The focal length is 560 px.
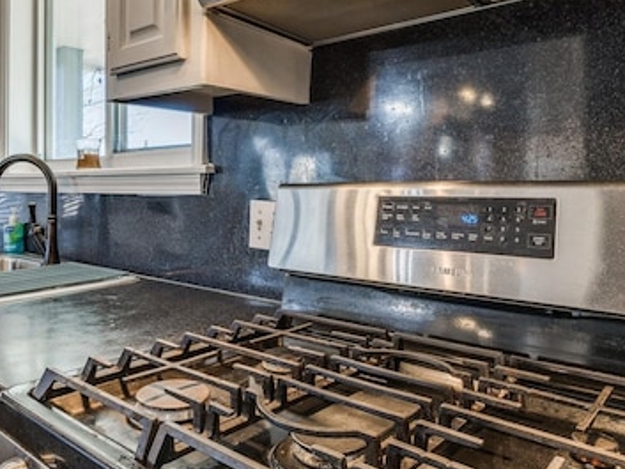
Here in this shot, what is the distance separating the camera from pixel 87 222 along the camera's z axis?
1.82 m

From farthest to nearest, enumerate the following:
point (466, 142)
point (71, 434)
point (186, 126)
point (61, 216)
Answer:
point (61, 216) → point (186, 126) → point (466, 142) → point (71, 434)

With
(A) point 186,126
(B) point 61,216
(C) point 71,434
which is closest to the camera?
(C) point 71,434

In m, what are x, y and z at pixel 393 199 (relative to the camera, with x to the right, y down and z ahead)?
(0.13, -0.06, 0.95)

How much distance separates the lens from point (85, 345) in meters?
0.90

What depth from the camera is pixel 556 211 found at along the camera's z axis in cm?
81

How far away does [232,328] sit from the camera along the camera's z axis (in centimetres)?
95

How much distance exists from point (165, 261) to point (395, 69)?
2.70ft

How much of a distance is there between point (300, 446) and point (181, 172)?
1.00m

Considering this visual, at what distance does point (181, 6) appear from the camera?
99 centimetres

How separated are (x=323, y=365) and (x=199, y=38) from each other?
24.3 inches

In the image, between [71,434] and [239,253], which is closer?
[71,434]

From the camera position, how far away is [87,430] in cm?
59

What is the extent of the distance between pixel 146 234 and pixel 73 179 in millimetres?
438

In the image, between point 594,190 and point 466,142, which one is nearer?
point 594,190

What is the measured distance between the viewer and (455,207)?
35.0 inches

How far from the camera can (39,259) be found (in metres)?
1.88

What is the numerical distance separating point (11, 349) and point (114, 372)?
0.91 feet

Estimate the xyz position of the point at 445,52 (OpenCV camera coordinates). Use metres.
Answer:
(0.23, -0.32, 0.99)

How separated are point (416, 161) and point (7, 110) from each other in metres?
1.76

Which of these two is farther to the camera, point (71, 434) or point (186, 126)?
point (186, 126)

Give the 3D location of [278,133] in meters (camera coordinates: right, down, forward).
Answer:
(-0.08, -0.23, 1.23)

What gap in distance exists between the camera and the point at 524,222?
0.83 m
